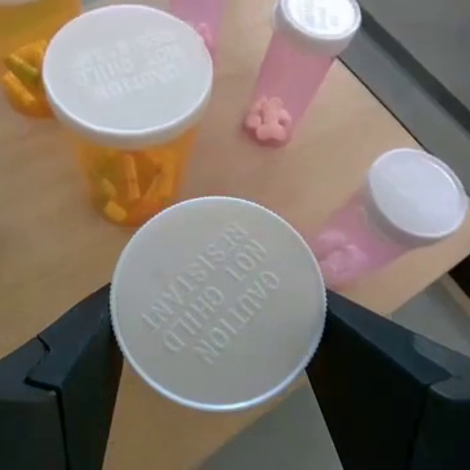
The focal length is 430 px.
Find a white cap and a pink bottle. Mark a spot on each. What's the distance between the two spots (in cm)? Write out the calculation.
White cap: at (218, 287), depth ≈ 9.2 cm
Pink bottle: at (405, 213), depth ≈ 10.9 cm
Difference in the image plane ≈ 5.2 cm
Depth difference = 10.9 − 9.2 = 1.7 cm
Straight-line distance = √(difference in the image plane² + depth difference²) = √(5.2² + 1.7²) = 5.5 cm
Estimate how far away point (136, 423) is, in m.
0.138
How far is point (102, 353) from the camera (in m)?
0.080
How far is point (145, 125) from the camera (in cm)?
10.5
